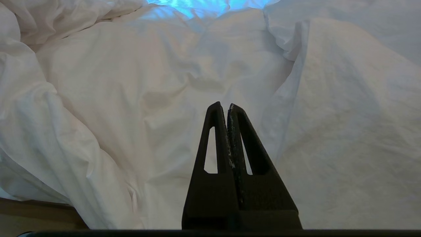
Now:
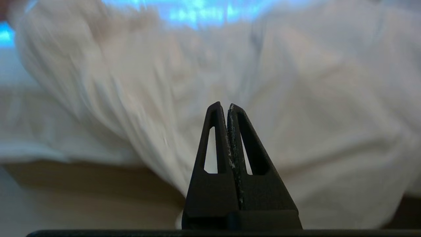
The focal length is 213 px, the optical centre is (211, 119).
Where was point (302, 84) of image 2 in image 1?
[377, 137]
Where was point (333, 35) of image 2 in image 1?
[410, 37]
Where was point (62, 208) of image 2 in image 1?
out of view
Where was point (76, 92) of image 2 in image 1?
out of view
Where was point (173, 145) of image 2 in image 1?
[151, 214]
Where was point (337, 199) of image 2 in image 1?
out of view
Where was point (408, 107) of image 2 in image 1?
out of view
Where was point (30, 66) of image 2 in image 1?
out of view
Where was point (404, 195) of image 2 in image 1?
out of view
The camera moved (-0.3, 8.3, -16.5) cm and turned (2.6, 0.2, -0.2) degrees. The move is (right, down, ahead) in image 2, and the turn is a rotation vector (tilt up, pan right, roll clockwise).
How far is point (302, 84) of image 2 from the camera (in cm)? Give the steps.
In image 1: (377, 137)
Lens distortion: small
Without the rotation = (377, 137) rotated by (-2.6, -0.2, 0.2) degrees = (377, 147)
Parallax in x = 377 - 302 = 75 px
Pixels from centre = 377 - 211 = 166 px
Depth = (focal length * move right - pixels from centre * move ahead) / parallax = (213 * (-0.3) - 166 * (-16.5)) / 75 = (-63.9 - (-2739)) / 75 = 2675.1 / 75 = 35.7 cm
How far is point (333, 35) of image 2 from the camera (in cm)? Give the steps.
In image 1: (410, 37)
Lens distortion: small
Without the rotation = (410, 37) rotated by (-2.6, -0.2, 0.2) degrees = (406, 49)
Parallax in x = 406 - 333 = 73 px
Pixels from centre = 406 - 211 = 195 px
Depth = (focal length * move right - pixels from centre * move ahead) / parallax = (213 * (-0.3) - 195 * (-16.5)) / 73 = (-63.9 - (-3217.5)) / 73 = 3153.6 / 73 = 43.2 cm
